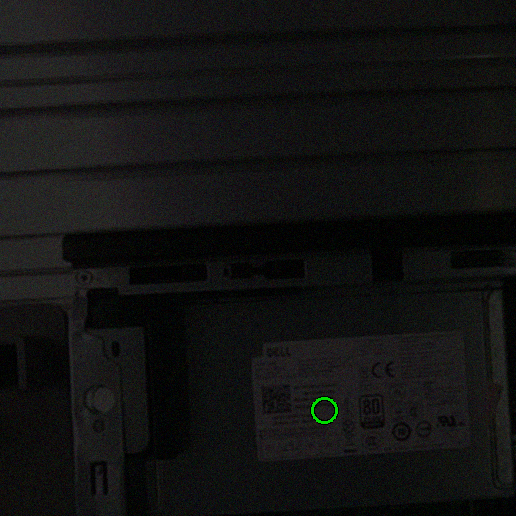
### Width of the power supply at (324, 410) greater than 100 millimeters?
no

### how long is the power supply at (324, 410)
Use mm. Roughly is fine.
It's about 114 millimeters long.

